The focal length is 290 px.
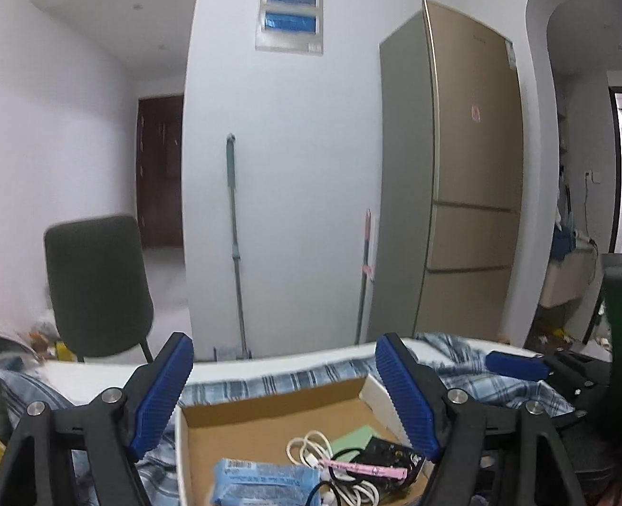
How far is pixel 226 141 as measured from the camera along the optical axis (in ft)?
3.953

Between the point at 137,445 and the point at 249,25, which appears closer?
the point at 137,445

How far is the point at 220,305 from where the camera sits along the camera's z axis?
138.8 cm

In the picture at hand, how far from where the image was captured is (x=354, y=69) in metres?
1.234

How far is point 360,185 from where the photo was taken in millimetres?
1393

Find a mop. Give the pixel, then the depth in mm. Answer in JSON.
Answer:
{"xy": [235, 246], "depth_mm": 1307}

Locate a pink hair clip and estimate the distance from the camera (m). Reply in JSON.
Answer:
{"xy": [361, 468], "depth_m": 0.206}

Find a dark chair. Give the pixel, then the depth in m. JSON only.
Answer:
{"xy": [95, 289], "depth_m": 0.776}

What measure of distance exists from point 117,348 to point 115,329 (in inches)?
3.64

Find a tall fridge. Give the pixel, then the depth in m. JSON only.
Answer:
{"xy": [466, 175], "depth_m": 0.945}

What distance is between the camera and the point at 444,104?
2.831ft

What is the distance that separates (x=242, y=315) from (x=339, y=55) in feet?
4.554

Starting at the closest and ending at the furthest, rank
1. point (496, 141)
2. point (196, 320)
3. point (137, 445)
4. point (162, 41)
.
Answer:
1. point (137, 445)
2. point (496, 141)
3. point (196, 320)
4. point (162, 41)

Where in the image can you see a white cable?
(314,449)

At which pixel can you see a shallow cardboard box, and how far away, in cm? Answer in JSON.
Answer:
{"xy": [266, 408], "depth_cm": 30.5}

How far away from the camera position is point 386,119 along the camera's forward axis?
4.187 ft

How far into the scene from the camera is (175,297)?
7.958 ft

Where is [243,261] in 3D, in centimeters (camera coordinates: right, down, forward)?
(-32.0, 4.1, 135.7)

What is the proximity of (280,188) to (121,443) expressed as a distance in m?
1.310

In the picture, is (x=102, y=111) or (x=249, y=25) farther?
(x=102, y=111)

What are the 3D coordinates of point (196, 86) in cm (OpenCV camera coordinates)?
(-50.3, -76.7, 110.8)

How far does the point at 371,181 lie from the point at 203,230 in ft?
2.771

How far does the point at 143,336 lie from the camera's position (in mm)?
1006
